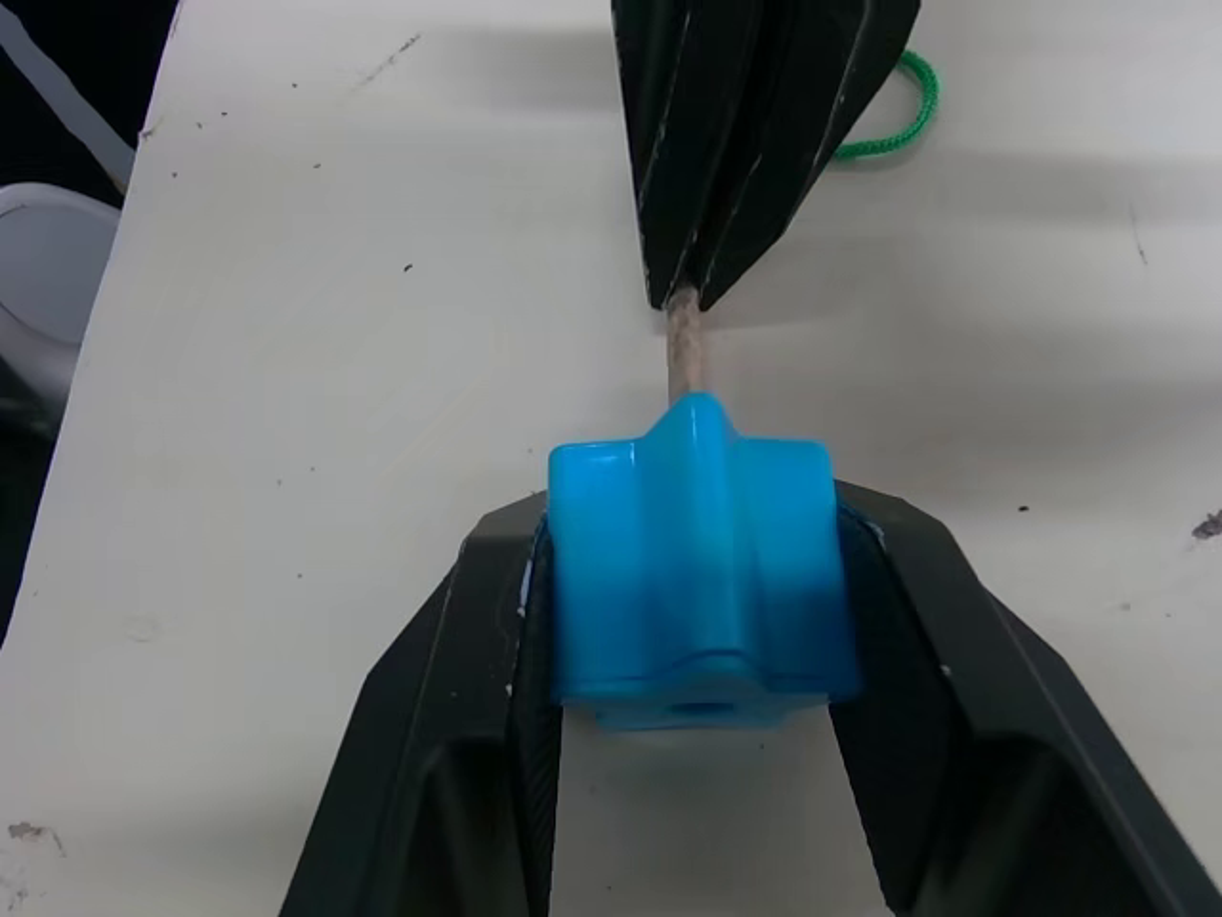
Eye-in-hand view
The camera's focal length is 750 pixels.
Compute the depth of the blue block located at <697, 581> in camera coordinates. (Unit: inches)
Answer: Looks like 2.8 in.
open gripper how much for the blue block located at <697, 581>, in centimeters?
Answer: My estimate is 3.0 cm.
